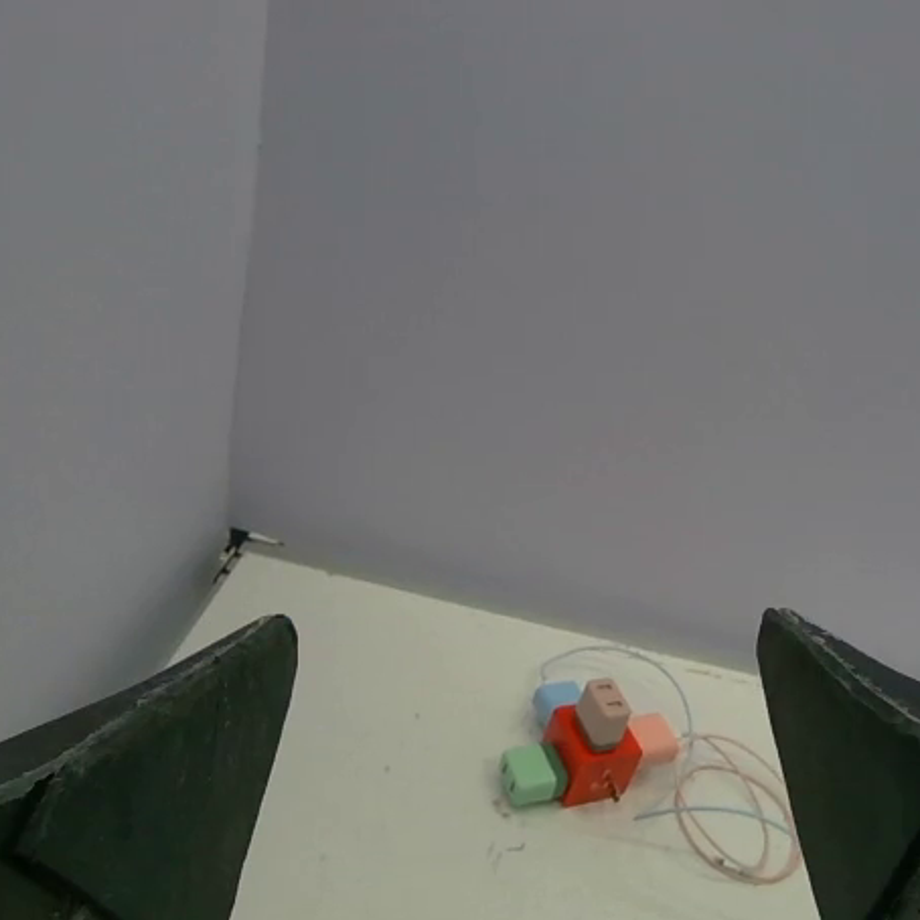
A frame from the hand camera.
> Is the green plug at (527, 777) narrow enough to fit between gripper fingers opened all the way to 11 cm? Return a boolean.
True
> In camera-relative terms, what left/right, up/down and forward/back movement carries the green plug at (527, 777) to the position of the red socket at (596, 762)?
Right by 5.5 cm, then up by 0.9 cm, then forward by 0.6 cm.
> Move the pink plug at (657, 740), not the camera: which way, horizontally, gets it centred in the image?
Left.
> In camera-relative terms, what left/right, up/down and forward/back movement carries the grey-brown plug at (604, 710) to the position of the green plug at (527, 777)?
Left by 6.0 cm, then down by 5.6 cm, then forward by 1.0 cm.
